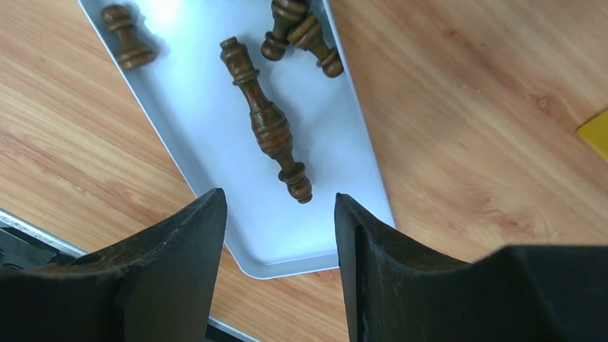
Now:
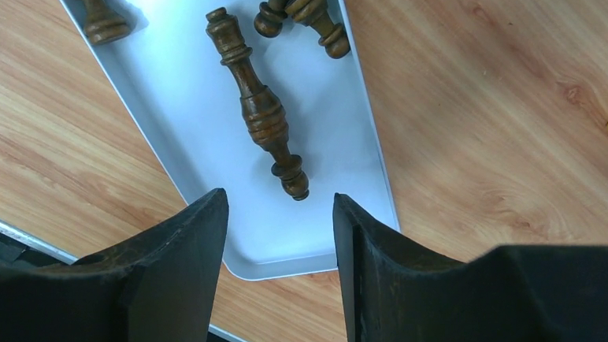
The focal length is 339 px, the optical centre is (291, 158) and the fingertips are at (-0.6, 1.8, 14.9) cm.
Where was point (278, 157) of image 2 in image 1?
[284, 165]
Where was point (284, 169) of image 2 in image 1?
[289, 175]
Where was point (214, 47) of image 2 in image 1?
[227, 70]
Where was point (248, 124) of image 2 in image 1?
[257, 136]
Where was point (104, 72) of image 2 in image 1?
[132, 93]
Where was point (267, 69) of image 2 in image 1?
[272, 88]
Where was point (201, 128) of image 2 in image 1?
[215, 140]
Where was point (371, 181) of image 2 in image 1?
[367, 184]
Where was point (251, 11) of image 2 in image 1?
[258, 39]
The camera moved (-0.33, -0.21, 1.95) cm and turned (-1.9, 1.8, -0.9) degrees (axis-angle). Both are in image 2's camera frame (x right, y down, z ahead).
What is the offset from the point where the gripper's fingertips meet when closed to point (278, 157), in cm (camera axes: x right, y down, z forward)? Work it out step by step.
Match in image 1: (284, 165)
Lens distortion: small
Without the rotation = (284, 165) rotated by (1.9, -1.8, 0.9) degrees = (273, 154)
Shift in x = 273 - 278 = -5 px, too small to triangulate
Depth: about 15.4 cm
Right of the camera = (x - centre x) * depth / focal length = (278 - 291) * 15.4 / 339 = -0.6 cm
Down from the camera = (y - centre y) * depth / focal length = (157 - 158) * 15.4 / 339 = 0.0 cm
From the fingertips = (right, down, depth) - fingertips = (-0.6, 0.0, 15.4) - (-0.6, 1.8, 14.9) = (0.0, -1.8, 0.5) cm
Between the fingers? no
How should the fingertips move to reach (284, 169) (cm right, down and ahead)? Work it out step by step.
Match in image 1: (289, 175)
Lens distortion: small
Without the rotation = (289, 175) rotated by (1.9, -1.8, 0.9) degrees = (278, 164)
Shift in x = 278 - 284 = -6 px, too small to triangulate
Depth: about 15.8 cm
Right of the camera = (x - centre x) * depth / focal length = (284 - 291) * 15.8 / 339 = -0.3 cm
Down from the camera = (y - centre y) * depth / focal length = (169 - 158) * 15.8 / 339 = 0.5 cm
From the fingertips = (right, down, depth) - fingertips = (-0.3, 0.5, 15.8) - (-0.6, 1.8, 14.9) = (0.3, -1.3, 0.9) cm
Between the fingers? no
